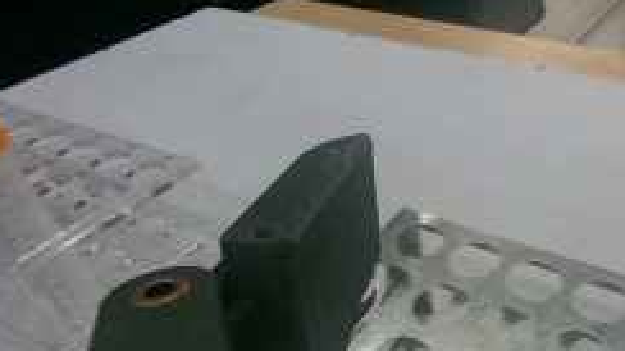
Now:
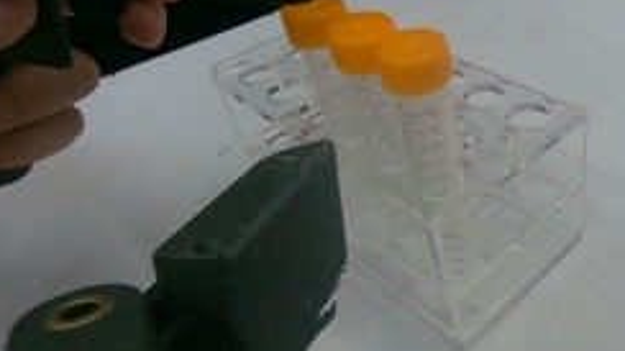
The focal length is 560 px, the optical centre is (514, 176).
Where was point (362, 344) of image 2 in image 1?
out of view
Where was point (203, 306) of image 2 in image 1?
on the gripper
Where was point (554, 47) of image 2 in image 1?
[259, 108]
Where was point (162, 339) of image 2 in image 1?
on the gripper
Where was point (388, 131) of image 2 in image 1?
out of view
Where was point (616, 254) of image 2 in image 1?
hidden
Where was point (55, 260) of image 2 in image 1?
out of view
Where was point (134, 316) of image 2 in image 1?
on the gripper
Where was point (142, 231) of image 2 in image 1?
out of view
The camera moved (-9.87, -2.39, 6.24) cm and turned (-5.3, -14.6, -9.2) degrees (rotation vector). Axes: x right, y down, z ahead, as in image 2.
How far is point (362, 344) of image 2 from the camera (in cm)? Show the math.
Same point in image 1: out of view, so can't triangulate
Depth ≈ 22.4 cm
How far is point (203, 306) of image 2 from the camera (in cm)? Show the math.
Same point in image 1: it moves with the camera, so can't triangulate
Depth ≈ 6.6 cm
